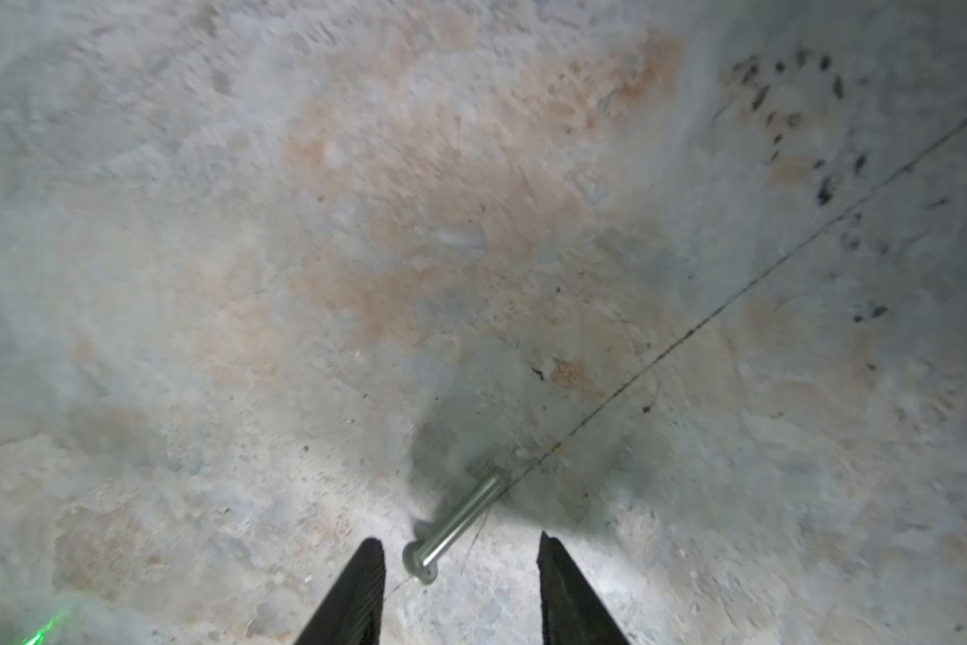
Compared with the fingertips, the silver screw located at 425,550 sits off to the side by 0.3 inches left.
